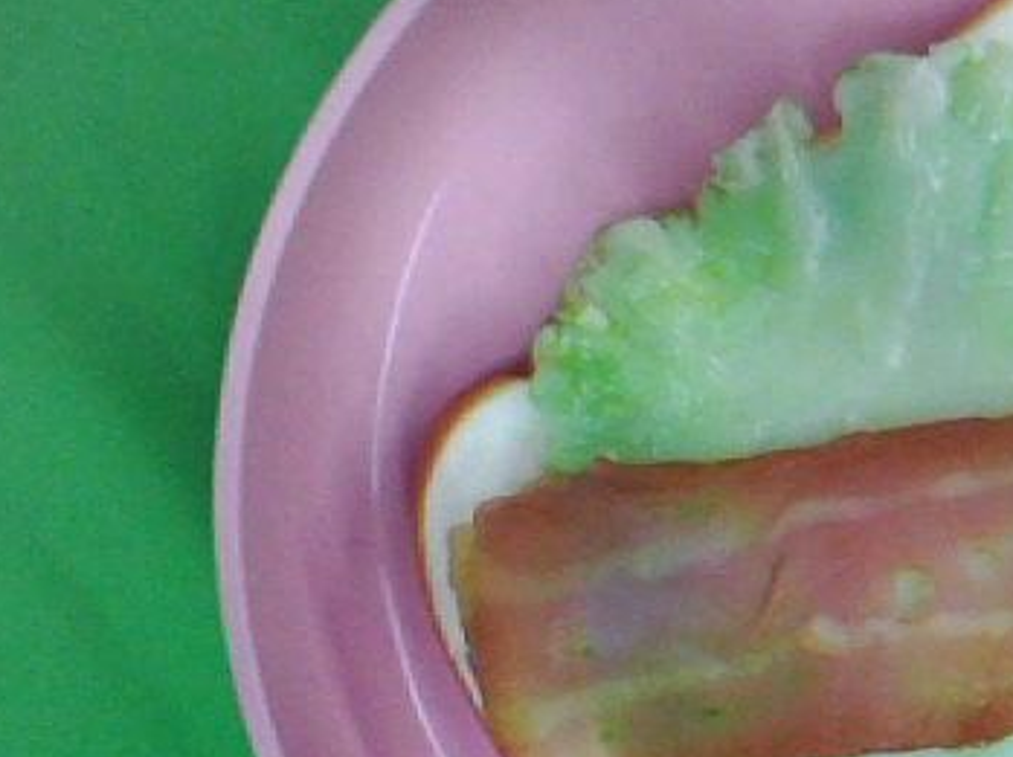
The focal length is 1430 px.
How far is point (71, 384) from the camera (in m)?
0.219
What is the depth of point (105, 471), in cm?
22.0
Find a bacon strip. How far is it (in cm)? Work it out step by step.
Location: (959, 581)
Edge pixels: (926, 428), (968, 745)
Apparent size = sqrt((968 - 926)**2 + (745 - 428)**2) = 320 px
True size ~ 4.1 cm
Distance from the camera = focal length * true size / apparent size = 1430 * 4.1 / 320 = 18.3 cm
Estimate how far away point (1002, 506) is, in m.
0.181
